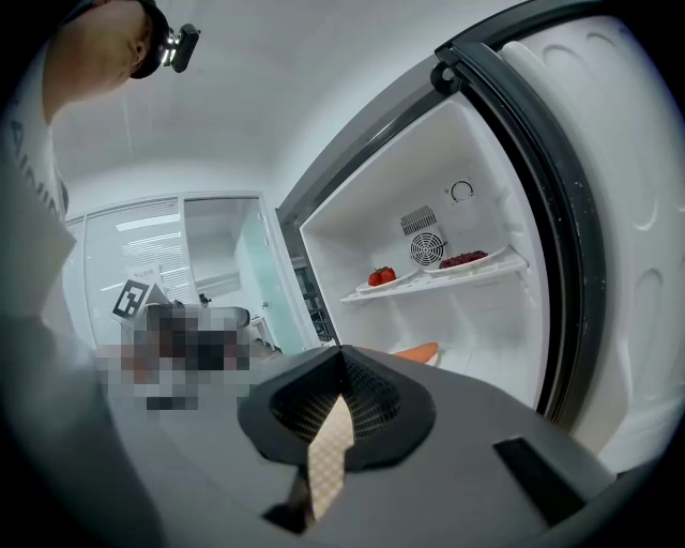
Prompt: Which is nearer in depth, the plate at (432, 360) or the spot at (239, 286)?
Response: The plate at (432, 360)

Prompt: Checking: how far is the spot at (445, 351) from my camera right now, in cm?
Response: About 32 centimeters

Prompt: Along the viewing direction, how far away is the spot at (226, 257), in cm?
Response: About 258 centimeters

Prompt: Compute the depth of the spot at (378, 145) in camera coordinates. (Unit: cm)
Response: About 16 centimeters

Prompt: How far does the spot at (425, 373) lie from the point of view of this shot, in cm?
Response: About 7 centimeters

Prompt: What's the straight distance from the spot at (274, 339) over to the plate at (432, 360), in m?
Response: About 2.65 meters

